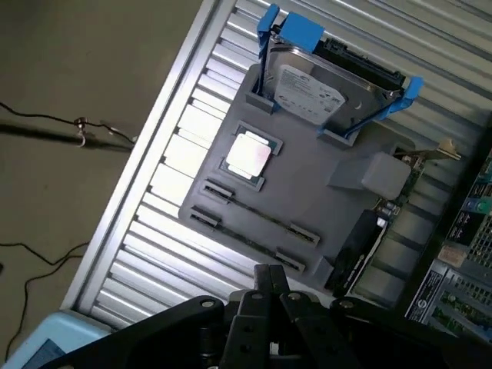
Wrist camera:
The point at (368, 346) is 27.4 cm above the table.
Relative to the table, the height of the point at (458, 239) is 3.7 cm.
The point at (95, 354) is 29.6 cm above the table.
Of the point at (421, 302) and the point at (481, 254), the point at (481, 254) is higher.
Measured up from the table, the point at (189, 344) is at 27.5 cm.
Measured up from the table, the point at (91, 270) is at 0.0 cm.
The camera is 36.9 cm above the table.
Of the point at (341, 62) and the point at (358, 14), the point at (358, 14) is lower.
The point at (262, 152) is 2.3 cm above the table.
